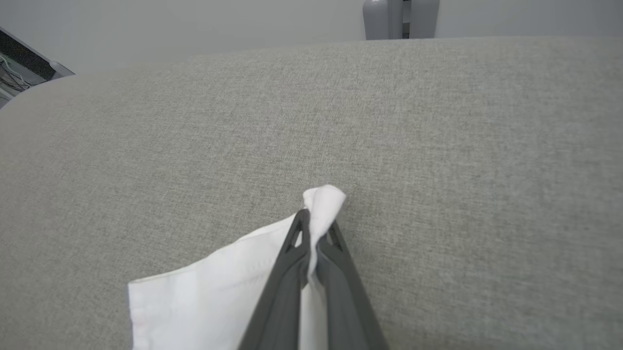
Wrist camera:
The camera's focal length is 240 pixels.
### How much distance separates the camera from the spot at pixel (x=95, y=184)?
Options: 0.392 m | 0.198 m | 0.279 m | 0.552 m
0.198 m

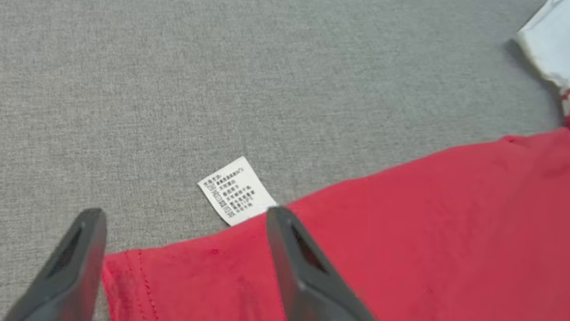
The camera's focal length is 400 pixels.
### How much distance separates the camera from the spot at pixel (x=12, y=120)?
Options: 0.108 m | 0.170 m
0.170 m

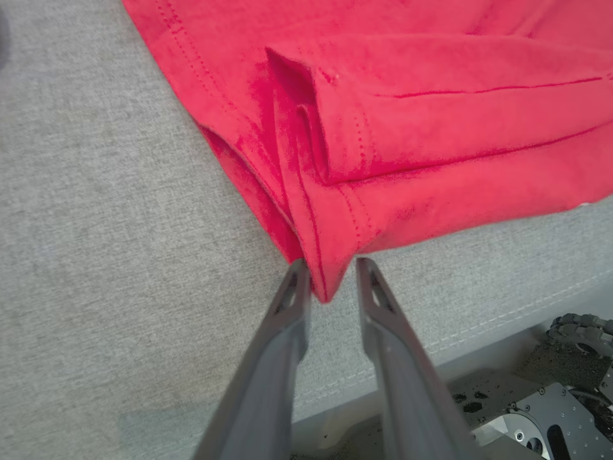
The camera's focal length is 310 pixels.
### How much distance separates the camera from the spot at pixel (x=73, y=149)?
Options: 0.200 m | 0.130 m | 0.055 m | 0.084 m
0.130 m

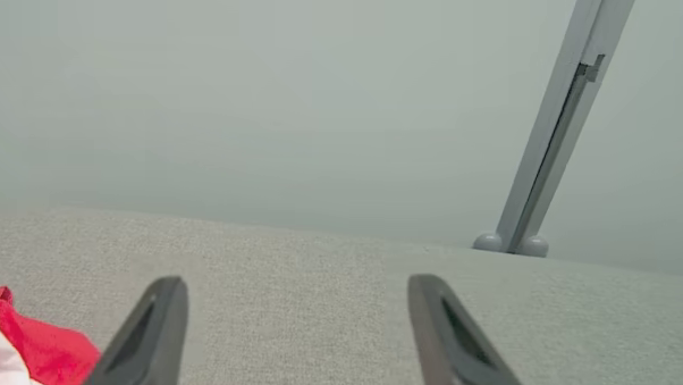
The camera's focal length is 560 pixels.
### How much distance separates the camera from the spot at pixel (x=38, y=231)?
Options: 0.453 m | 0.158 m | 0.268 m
0.453 m

